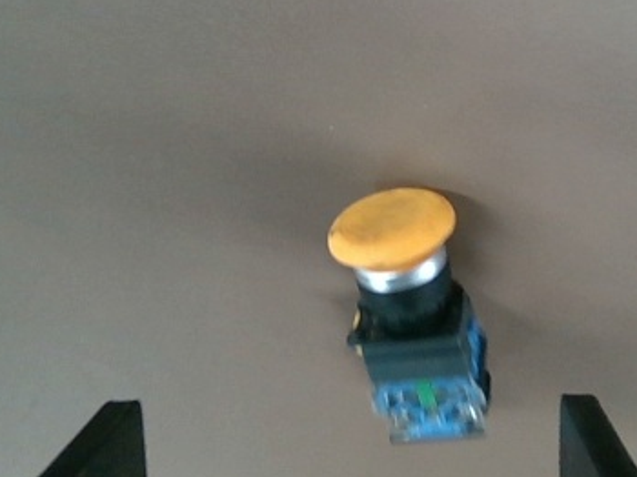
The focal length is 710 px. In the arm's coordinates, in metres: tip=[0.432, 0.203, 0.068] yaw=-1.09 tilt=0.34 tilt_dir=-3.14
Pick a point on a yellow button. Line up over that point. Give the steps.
Yellow button: at (392, 228)
Going straight down, the gripper lands at: (393, 290)
Gap right in the picture ≈ -0.001 m
Gap up in the picture ≈ 0.017 m
Picture right, in the arm's axes = (cos(yaw), sin(yaw)) = (cos(-1.09), sin(-1.09)) = (0.462, -0.887)
Picture up, in the arm's axes = (-sin(yaw), cos(yaw)) = (0.887, 0.462)
Move = gap right × picture right + gap up × picture up = -0.001 × (0.462, -0.887) + 0.017 × (0.887, 0.462) = (0.015, 0.009) m
Target = tip + move = (0.432, 0.203) + (0.015, 0.009) = (0.447, 0.212) m
Distance to move = √(0.015² + 0.009²) = 0.017 m
Already lined up (within 0.02 m)? 0.017 < 0.02, so yes
